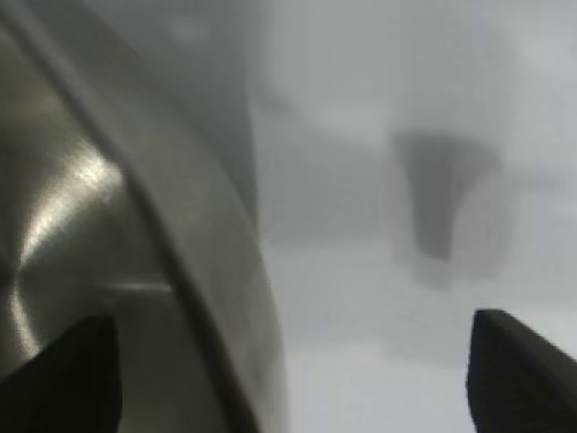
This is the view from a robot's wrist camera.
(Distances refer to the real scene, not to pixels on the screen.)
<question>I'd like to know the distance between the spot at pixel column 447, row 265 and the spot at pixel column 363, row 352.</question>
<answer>Straight line: 3.2 centimetres.</answer>
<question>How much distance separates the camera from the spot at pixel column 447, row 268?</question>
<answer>Approximately 15.2 centimetres.</answer>
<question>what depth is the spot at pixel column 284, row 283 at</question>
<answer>Roughly 16.3 centimetres from the viewpoint.</answer>
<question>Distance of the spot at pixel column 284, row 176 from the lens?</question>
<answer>Somewhere near 15.7 centimetres.</answer>
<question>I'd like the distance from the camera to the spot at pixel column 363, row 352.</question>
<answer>The camera is 16.1 centimetres from the spot at pixel column 363, row 352.</answer>
